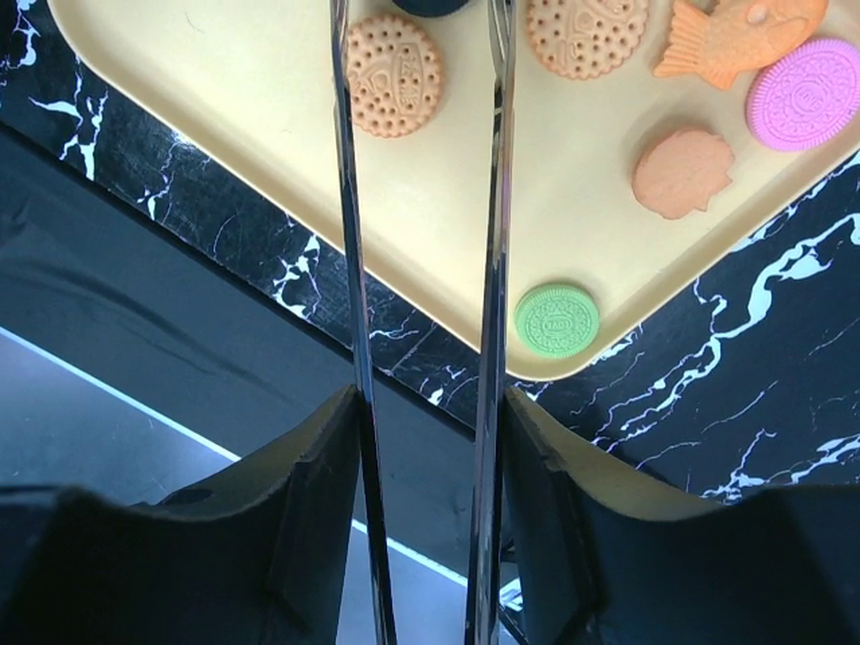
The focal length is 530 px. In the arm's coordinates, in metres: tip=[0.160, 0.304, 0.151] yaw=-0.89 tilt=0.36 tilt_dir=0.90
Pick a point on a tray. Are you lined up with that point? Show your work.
Tray: pixel (234, 74)
Spot straight below the gripper: (453, 231)
Gap right in the picture ≈ -0.100 m
Gap up in the picture ≈ 0.074 m
Picture right, in the arm's axes = (cos(yaw), sin(yaw)) = (cos(-0.89), sin(-0.89)) = (0.629, -0.777)
Picture up, in the arm's axes = (-sin(yaw), cos(yaw)) = (0.777, 0.629)
Move = gap right * picture right + gap up * picture up = -0.100 * (0.629, -0.777) + 0.074 * (0.777, 0.629) = (-0.005, 0.124) m
Target = tip + move = (0.160, 0.304) + (-0.005, 0.124) = (0.155, 0.428) m
Distance to move = sqrt((-0.005)^2 + 0.124^2) = 0.124 m
Lined up (within 0.02 m)? 0.124 >= 0.02, so no
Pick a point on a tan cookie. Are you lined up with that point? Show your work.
Tan cookie: pixel (395, 77)
Spot straight below the gripper: (453, 231)
Gap right in the picture ≈ -0.025 m
Gap up in the picture ≈ 0.073 m
Picture right, in the arm's axes = (cos(yaw), sin(yaw)) = (cos(-0.89), sin(-0.89)) = (0.629, -0.777)
Picture up, in the arm's axes = (-sin(yaw), cos(yaw)) = (0.777, 0.629)
Move = gap right * picture right + gap up * picture up = -0.025 * (0.629, -0.777) + 0.073 * (0.777, 0.629) = (0.041, 0.065) m
Target = tip + move = (0.160, 0.304) + (0.041, 0.065) = (0.201, 0.369) m
Distance to move = sqrt(0.041^2 + 0.065^2) = 0.077 m
Lined up (within 0.02 m)? 0.077 >= 0.02, so no
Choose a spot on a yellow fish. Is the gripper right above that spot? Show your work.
Yellow fish: pixel (747, 34)
Spot straight below the gripper: (453, 231)
Gap right in the picture ≈ 0.114 m
Gap up in the picture ≈ 0.089 m
Picture right, in the arm's axes = (cos(yaw), sin(yaw)) = (cos(-0.89), sin(-0.89)) = (0.629, -0.777)
Picture up, in the arm's axes = (-sin(yaw), cos(yaw)) = (0.777, 0.629)
Move = gap right * picture right + gap up * picture up = 0.114 * (0.629, -0.777) + 0.089 * (0.777, 0.629) = (0.141, -0.033) m
Target = tip + move = (0.160, 0.304) + (0.141, -0.033) = (0.301, 0.271) m
Distance to move = sqrt(0.141^2 + (-0.033)^2) = 0.145 m
Lined up (within 0.02 m)? 0.145 >= 0.02, so no
